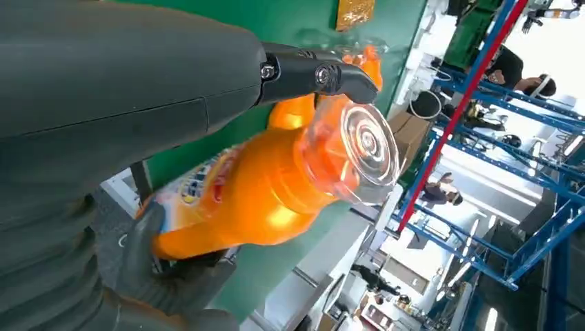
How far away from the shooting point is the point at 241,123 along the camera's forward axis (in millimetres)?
396

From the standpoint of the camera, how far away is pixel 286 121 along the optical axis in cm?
41.3

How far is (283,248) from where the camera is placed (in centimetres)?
76.9

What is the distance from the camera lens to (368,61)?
0.535 meters

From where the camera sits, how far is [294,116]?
0.412 meters
